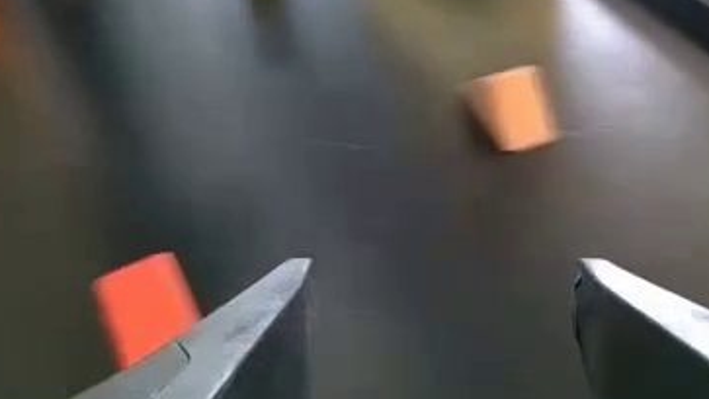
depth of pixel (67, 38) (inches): 16.8
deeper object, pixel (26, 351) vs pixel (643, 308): pixel (26, 351)
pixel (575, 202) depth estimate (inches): 12.4
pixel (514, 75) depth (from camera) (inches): 13.1
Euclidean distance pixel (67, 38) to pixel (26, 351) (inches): 9.1
